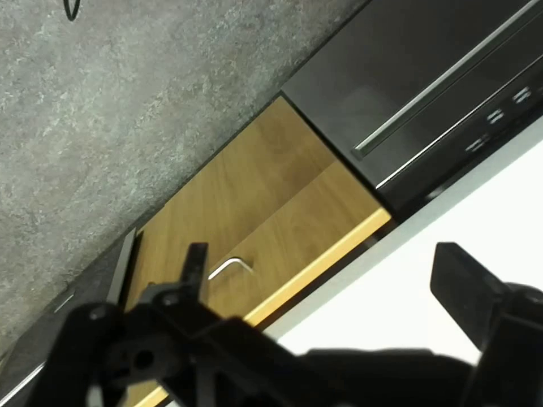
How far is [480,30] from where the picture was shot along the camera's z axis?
536mm

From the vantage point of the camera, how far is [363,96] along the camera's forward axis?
25.61 inches

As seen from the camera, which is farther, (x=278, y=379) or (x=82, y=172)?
(x=82, y=172)

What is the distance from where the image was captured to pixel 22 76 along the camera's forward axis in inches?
42.29

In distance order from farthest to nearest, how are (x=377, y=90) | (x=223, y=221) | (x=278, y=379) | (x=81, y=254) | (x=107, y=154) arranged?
(x=81, y=254) > (x=107, y=154) > (x=223, y=221) > (x=377, y=90) > (x=278, y=379)

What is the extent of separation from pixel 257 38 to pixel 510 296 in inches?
44.16

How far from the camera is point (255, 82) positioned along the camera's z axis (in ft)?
3.875

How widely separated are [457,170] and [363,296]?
6.53 inches

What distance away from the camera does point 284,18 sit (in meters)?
1.121

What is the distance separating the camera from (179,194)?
1125mm

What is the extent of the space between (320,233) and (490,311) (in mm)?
347

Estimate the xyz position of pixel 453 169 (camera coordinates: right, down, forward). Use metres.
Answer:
(0.191, -0.036, 0.454)

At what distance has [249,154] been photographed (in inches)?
37.45

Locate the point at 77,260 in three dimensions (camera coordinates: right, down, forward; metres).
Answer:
(-0.648, 0.190, 1.336)

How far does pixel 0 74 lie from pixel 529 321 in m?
1.298

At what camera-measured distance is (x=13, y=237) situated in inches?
49.79

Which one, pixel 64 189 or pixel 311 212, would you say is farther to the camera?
pixel 64 189

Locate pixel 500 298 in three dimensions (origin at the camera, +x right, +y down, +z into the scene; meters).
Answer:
(0.067, 0.028, 0.127)

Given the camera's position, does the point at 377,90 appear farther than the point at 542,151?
Yes

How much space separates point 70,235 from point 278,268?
1.035m

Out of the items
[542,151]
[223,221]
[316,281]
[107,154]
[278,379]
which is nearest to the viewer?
[278,379]

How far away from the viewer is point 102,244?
1325mm

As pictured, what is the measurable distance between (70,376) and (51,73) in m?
1.209
